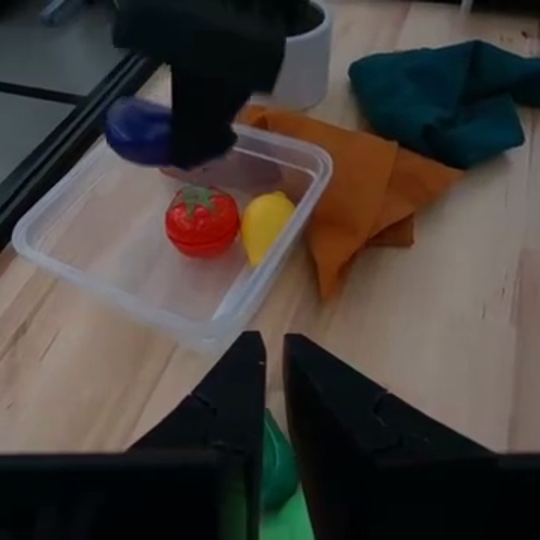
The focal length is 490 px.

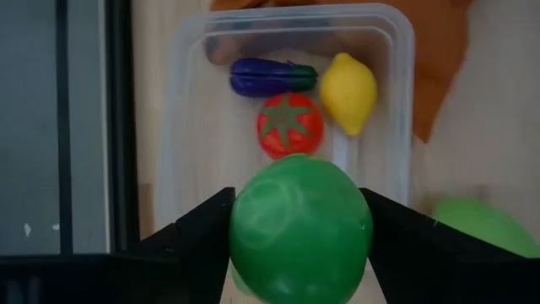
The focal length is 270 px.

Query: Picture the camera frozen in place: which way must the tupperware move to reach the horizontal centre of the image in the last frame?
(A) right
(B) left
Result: (B) left
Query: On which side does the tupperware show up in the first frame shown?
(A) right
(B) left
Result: (B) left
